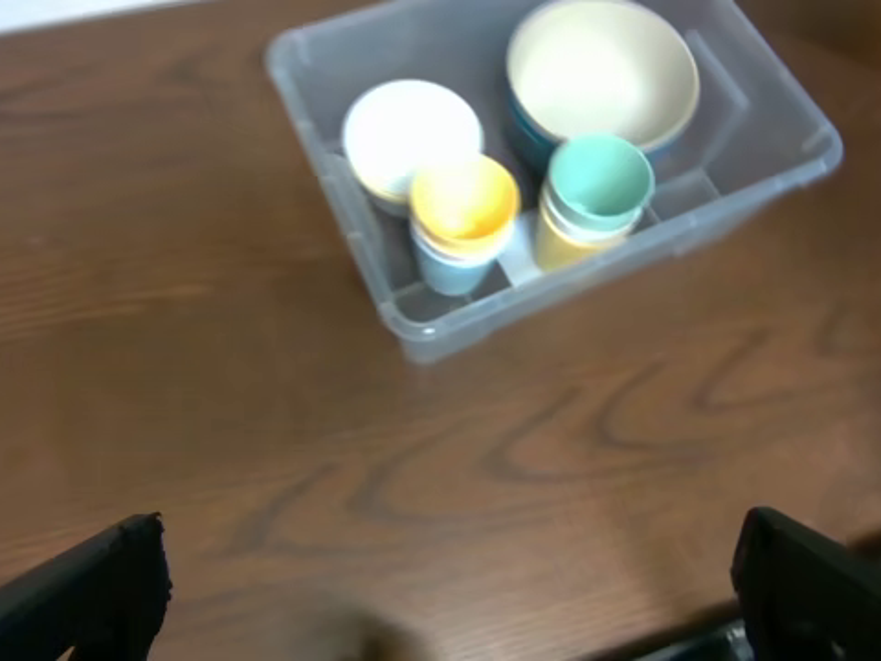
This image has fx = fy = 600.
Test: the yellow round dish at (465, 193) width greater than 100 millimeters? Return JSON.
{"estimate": false}
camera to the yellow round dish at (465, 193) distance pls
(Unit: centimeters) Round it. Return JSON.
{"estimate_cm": 45}
